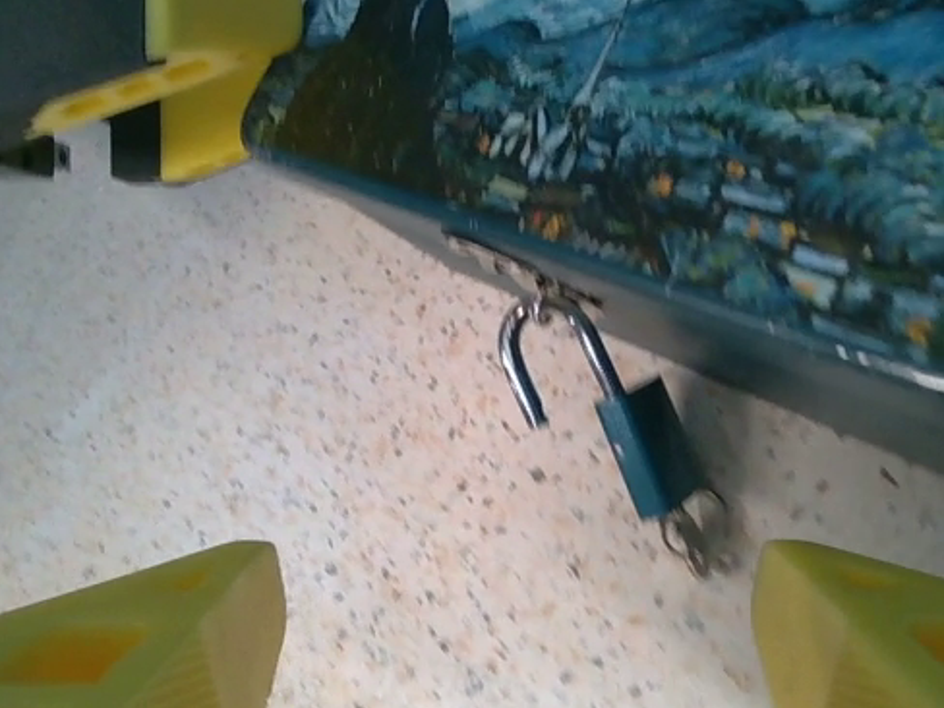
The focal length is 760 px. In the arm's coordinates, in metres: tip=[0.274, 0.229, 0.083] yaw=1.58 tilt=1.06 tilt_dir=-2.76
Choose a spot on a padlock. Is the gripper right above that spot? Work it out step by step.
Padlock: pixel (664, 474)
Where the gripper would land: (725, 624)
Error right in the image ~ 0.000 m
Error up in the image ~ 0.024 m
Image right, in the arm's axes = (cos(yaw), sin(yaw)) = (cos(1.58), sin(1.58)) = (-0.009, 1.000)
Image up, in the arm's axes = (-sin(yaw), cos(yaw)) = (-1.000, -0.009)
Move = error right * image right + error up * image up = 0.000 * (-0.009, 1.000) + 0.024 * (-1.000, -0.009) = (-0.024, 0.000) m
Target = tip + move = (0.274, 0.229) + (-0.024, 0.000) = (0.250, 0.229) m
Length of the move = sqrt((-0.024)**2 + 0.000**2) = 0.024 m
Lined up (within 0.02 m)? 0.024 >= 0.02, so no
